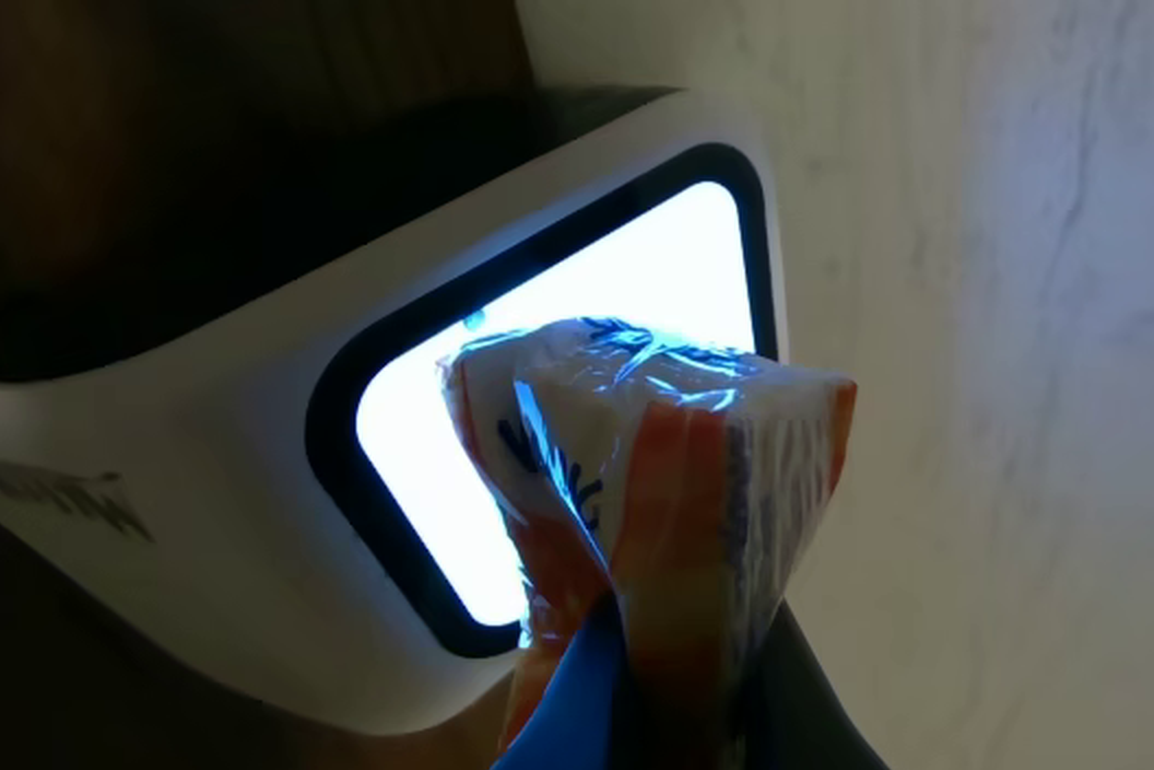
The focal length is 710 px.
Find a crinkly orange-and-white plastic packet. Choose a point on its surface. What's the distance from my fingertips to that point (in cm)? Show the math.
Where the fingertips would meet: at (674, 651), depth ≈ 9.5 cm
Crinkly orange-and-white plastic packet: at (654, 447), depth ≈ 7.0 cm
Ahead = object depth - fingertip depth = 7.0 - 9.5 = -2.5 cm
Right of the fingertips ≈ -0.2 cm
Down from the fingertips ≈ -2.9 cm
Total distance = √(ahead² + right² + down²) = √((-2.5)² + (-0.2)² + (-2.9)²) = 3.8 cm
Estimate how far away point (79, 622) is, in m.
0.129
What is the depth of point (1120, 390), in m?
0.175
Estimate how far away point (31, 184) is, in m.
0.108
